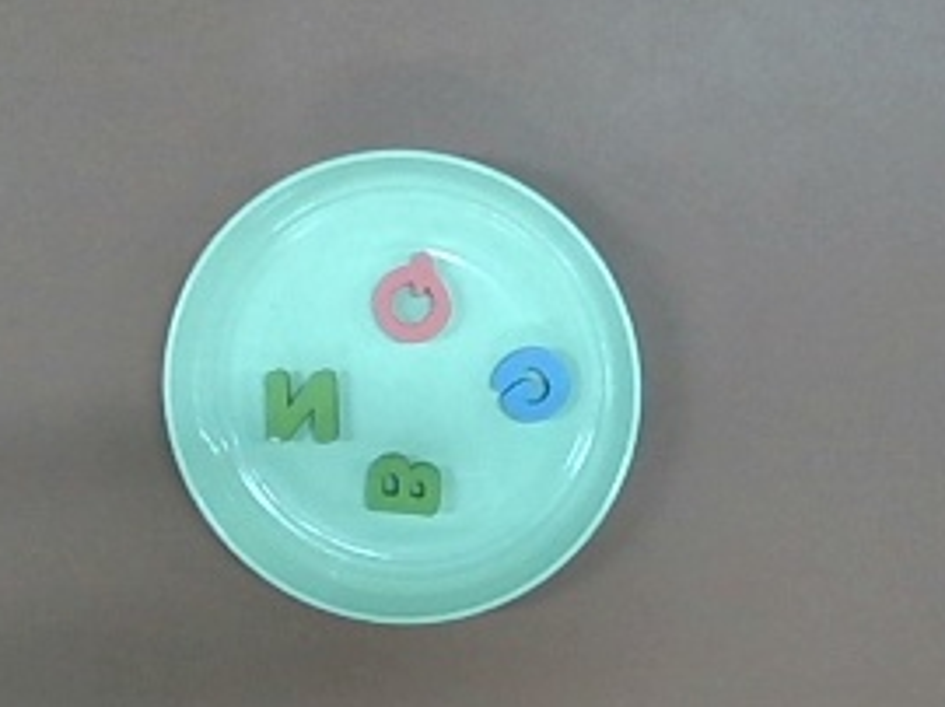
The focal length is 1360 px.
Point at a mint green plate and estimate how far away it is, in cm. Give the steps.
Pixel: (400, 355)
Edges: (166, 386), (638, 386)
Apparent size = 638 − 166 = 472 px
Physical size ≈ 19.7 cm
Depth = focal length × physical size / apparent size = 1360 × 19.7 / 472 = 56.8 cm
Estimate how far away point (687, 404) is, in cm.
58.5
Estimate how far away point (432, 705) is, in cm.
61.1
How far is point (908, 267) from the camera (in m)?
0.574
